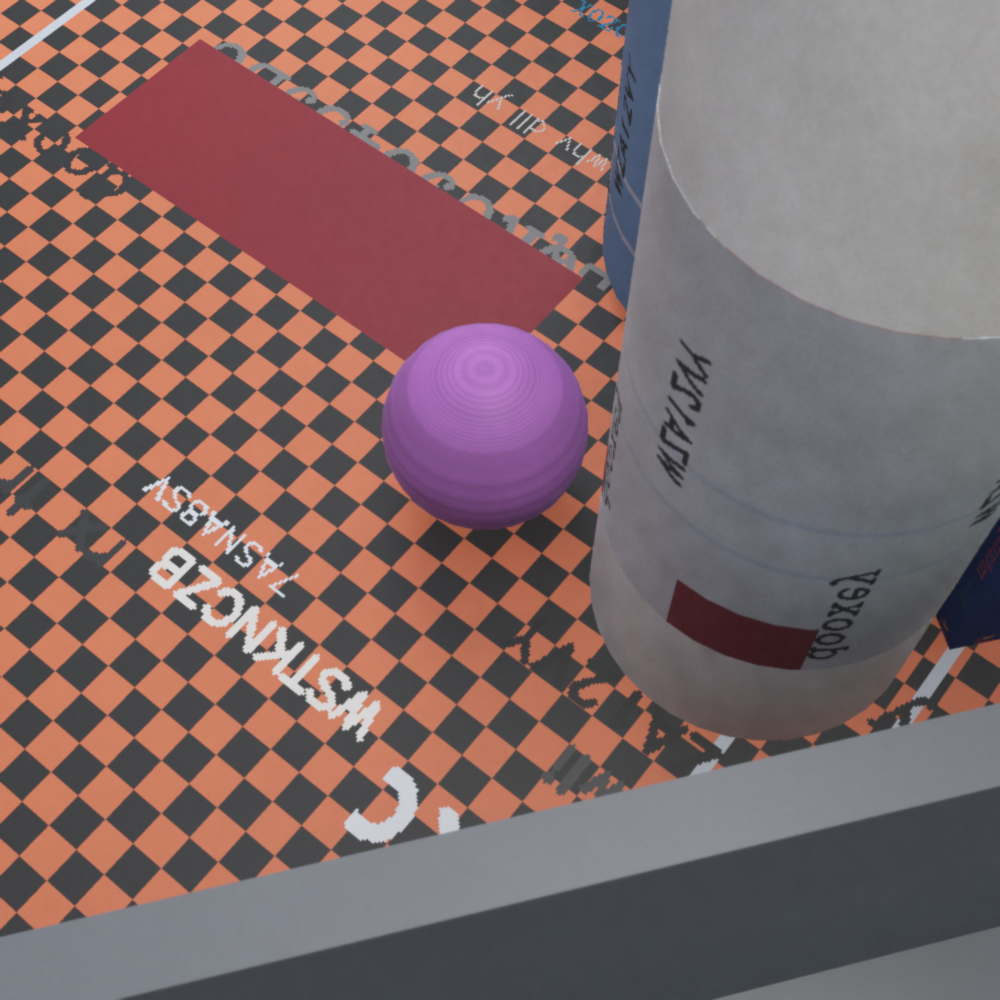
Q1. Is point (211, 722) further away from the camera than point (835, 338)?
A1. Yes.

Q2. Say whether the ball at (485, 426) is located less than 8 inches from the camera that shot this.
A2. No.

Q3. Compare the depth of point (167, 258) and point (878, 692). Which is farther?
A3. That's point (167, 258).

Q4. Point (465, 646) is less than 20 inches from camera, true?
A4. Yes.

